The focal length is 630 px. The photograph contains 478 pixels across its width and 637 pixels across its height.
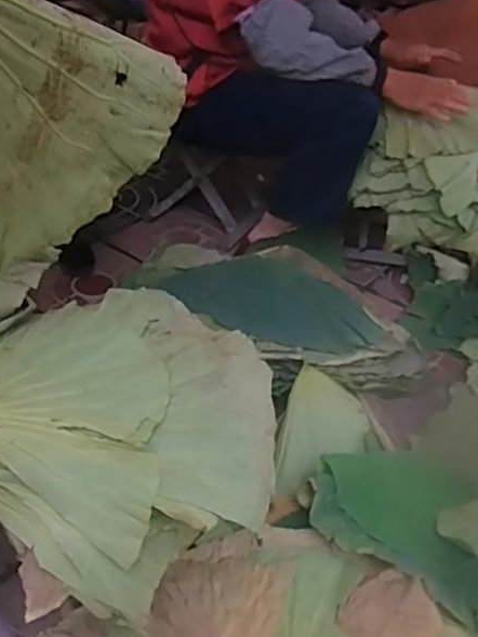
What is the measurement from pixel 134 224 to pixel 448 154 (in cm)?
79.5

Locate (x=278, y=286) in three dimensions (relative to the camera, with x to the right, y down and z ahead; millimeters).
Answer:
(77, -63, 1264)

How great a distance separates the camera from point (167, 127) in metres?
0.737

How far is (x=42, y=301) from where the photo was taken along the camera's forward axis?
141.7 centimetres

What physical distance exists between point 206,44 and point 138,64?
0.720m

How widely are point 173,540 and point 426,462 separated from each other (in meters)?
0.534

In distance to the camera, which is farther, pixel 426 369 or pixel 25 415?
pixel 426 369

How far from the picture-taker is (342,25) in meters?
1.510

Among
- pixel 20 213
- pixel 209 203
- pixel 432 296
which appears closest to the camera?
pixel 20 213

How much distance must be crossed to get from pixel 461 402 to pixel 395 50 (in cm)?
82.8

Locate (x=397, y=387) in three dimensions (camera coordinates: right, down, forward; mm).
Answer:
(285, 126, 1152)

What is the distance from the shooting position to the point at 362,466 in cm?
97.6

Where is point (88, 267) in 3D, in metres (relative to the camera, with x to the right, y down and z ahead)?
(-0.366, -0.123, 1.533)

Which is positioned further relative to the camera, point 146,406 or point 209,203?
point 209,203

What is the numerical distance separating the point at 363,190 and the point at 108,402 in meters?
0.819

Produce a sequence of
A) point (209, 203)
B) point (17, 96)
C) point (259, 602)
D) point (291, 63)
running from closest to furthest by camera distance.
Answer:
point (17, 96)
point (259, 602)
point (291, 63)
point (209, 203)

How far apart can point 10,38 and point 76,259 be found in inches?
39.46

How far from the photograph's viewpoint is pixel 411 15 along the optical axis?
6.250 ft

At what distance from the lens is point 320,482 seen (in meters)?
0.882

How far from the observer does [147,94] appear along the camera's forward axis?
0.696 m

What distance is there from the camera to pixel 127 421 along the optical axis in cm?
70.4

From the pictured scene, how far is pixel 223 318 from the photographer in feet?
3.900

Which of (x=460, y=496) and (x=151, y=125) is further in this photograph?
(x=460, y=496)
